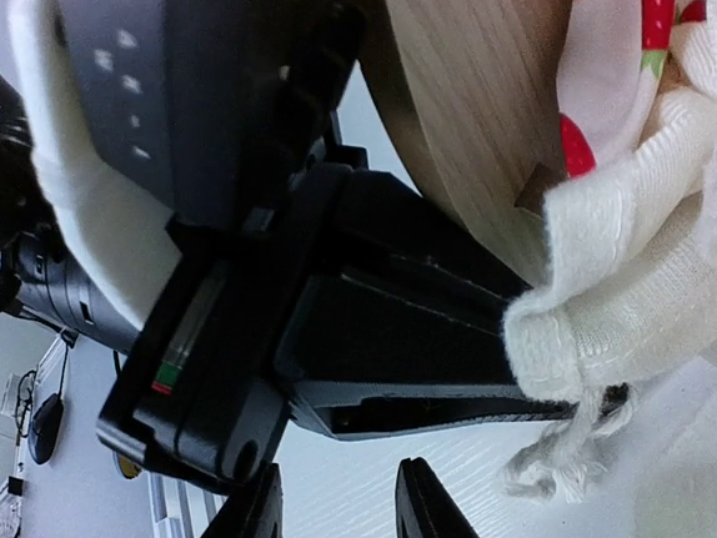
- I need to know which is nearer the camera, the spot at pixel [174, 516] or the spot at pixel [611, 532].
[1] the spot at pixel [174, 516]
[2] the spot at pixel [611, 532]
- 2
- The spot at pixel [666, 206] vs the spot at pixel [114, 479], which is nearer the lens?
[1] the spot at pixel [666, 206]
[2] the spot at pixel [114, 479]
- 1
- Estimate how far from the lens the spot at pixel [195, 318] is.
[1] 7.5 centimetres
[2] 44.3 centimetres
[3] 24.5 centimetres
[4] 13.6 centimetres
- 1
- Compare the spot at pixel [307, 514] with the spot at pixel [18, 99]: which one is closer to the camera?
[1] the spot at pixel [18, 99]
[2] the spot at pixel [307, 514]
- 1
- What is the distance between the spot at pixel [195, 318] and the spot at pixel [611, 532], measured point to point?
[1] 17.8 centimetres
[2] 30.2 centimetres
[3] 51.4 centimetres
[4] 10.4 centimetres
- 1
